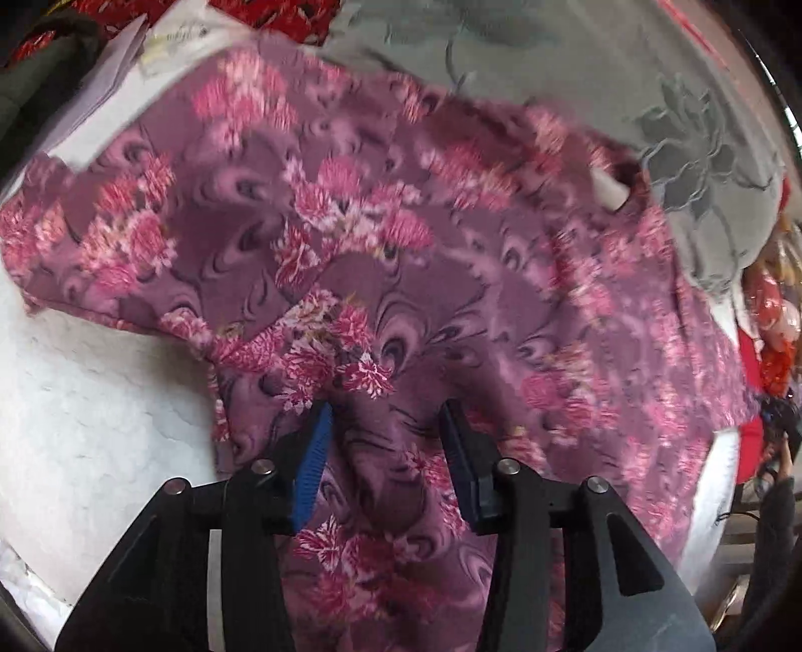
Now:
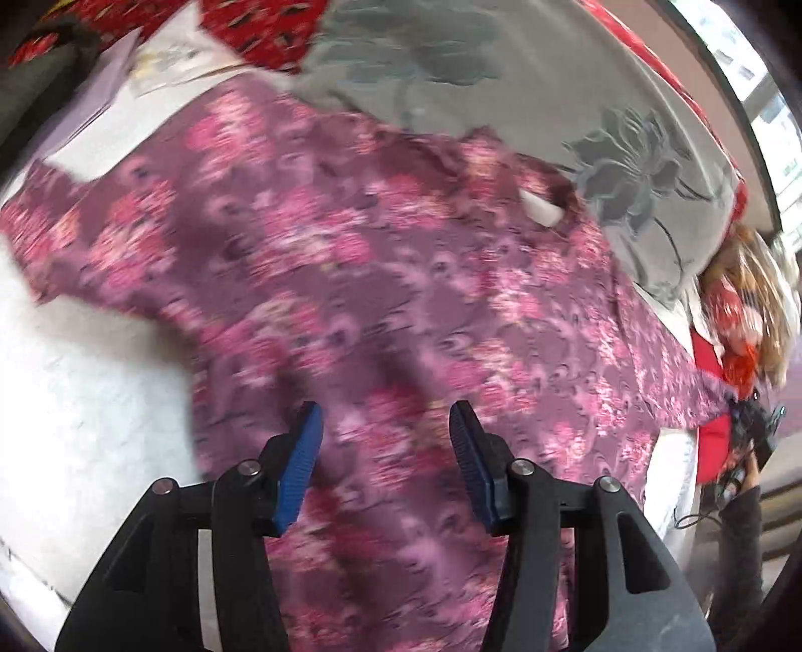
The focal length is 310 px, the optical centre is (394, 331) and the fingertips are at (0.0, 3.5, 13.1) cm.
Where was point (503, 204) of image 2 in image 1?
[571, 181]
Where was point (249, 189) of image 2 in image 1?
[270, 161]
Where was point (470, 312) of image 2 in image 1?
[548, 311]
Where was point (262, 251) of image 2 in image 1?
[291, 236]
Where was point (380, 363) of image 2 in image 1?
[451, 380]
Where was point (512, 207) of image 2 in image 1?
[580, 185]
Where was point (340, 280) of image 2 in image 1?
[395, 271]
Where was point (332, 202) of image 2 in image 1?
[378, 175]
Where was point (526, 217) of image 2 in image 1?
[593, 198]
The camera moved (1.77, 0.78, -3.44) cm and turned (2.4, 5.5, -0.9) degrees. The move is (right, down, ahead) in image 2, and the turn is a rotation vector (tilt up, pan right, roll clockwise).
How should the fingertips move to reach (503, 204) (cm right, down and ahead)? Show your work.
Same point in image 1: (571, 181)
Lens distortion: too large to triangulate
Estimated depth ≈ 22.2 cm
Right of the camera ≈ 8.7 cm
Down from the camera ≈ -10.1 cm
From the fingertips = (right, down, depth) - fingertips = (8.7, -10.1, 22.2) - (0.0, 3.5, 13.1) = (8.7, -13.6, 9.1) cm
Between the fingers? no
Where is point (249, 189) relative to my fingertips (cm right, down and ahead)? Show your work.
Same point in image 1: (270, 161)
Lens distortion: too large to triangulate
Estimated depth ≈ 14.3 cm
Right of the camera ≈ -7.9 cm
Down from the camera ≈ -7.7 cm
From the fingertips = (right, down, depth) - fingertips = (-7.9, -7.7, 14.3) - (0.0, 3.5, 13.1) = (-7.9, -11.2, 1.2) cm
Between the fingers? no
